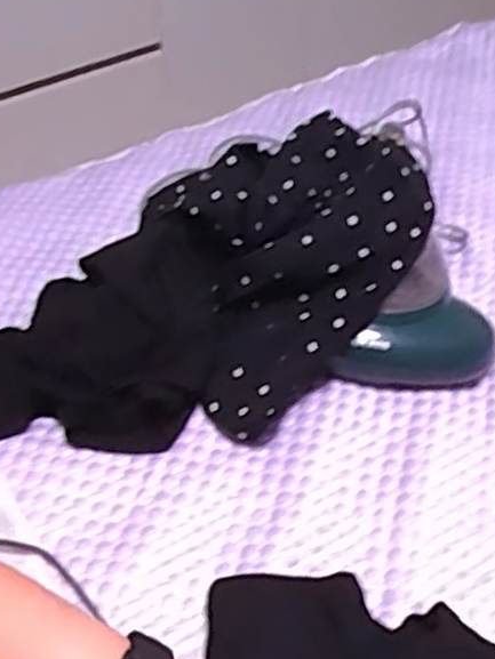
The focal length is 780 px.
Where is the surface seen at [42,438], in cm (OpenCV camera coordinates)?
(-18.5, 9.8, 69.5)

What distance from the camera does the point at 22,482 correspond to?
0.67 m

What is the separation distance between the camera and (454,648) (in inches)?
21.61

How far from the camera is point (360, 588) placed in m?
0.59

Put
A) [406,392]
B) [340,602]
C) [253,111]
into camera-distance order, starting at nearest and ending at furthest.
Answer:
[340,602] < [406,392] < [253,111]

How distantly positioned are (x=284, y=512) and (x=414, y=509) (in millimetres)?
108

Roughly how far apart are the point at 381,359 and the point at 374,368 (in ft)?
0.04

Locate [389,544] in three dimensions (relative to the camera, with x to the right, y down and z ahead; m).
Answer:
(0.113, 0.172, 0.637)

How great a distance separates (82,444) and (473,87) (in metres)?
0.75

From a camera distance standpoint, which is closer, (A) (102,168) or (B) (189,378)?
(B) (189,378)

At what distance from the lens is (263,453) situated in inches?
27.26

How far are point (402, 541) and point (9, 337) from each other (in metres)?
0.40

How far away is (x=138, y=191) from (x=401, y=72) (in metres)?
0.43

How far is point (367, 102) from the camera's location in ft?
3.49

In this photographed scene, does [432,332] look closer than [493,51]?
Yes

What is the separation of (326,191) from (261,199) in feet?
0.21

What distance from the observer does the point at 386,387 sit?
74.6cm

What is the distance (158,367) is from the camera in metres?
0.69

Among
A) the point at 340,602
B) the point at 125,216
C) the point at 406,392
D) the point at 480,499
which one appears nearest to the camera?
the point at 340,602

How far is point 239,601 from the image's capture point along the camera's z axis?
0.58 m

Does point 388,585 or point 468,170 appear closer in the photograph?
point 388,585

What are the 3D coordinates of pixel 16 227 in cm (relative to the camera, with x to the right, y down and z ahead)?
(-27.6, -12.2, 91.0)

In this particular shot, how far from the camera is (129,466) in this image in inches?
26.62
